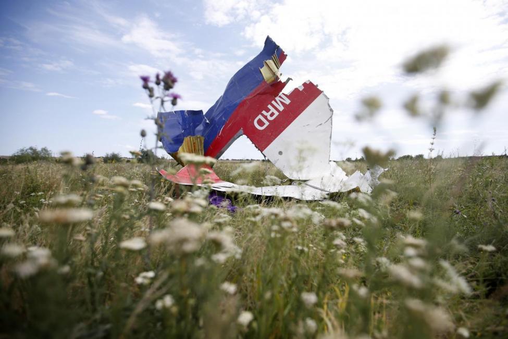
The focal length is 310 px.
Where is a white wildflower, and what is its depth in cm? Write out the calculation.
Pixel: (405, 276)
Edge pixels: (388, 266), (422, 286)
Apparent span = sqrt((422 - 388)^2 + (286 - 266)^2) = 39 px
Real span: about 5.0 cm
Distance = focal length * real span / apparent span = 310 * 5.0 / 39 = 39.7 cm
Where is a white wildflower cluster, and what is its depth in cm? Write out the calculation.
Pixel: (180, 236)
Edge pixels: (150, 237), (204, 235)
Apparent span = sqrt((204 - 150)^2 + (237 - 235)^2) = 54 px
Real span: about 7.0 cm
Distance = focal length * real span / apparent span = 310 * 7.0 / 54 = 40.2 cm
